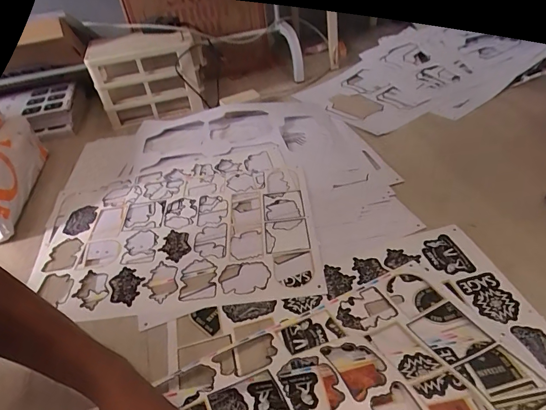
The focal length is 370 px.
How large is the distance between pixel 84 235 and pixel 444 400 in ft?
2.033

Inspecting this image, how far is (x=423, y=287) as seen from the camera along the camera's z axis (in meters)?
0.533

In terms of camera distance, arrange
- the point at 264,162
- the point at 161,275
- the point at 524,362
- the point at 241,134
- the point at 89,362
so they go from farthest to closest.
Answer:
the point at 241,134
the point at 264,162
the point at 161,275
the point at 524,362
the point at 89,362

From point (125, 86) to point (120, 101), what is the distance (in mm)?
40

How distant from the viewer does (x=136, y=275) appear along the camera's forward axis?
0.604 m

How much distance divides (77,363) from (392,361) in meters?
0.333

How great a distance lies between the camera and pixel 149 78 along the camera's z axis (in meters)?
0.937

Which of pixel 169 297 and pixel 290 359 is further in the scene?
pixel 169 297

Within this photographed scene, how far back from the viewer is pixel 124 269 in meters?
0.613

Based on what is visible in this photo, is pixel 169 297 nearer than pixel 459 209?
Yes

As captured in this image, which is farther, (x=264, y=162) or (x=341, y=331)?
(x=264, y=162)

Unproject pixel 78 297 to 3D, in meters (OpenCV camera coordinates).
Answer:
(-0.301, 0.144, 0.582)

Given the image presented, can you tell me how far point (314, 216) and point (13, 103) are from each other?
2.947 ft

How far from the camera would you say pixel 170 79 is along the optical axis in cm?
94.1

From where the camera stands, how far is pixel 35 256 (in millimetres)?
666

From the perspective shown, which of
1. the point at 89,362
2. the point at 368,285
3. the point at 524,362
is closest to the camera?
the point at 89,362

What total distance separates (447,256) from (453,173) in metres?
0.393

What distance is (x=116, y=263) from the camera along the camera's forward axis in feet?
2.061

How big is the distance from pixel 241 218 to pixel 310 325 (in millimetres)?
247

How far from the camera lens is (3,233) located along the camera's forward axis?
67.1 centimetres

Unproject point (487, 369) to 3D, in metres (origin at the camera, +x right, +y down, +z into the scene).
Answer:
(0.241, 0.185, 0.421)

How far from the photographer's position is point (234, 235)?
64.9 centimetres

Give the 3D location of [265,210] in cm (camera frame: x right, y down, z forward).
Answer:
(-1.4, 1.0, 69.0)
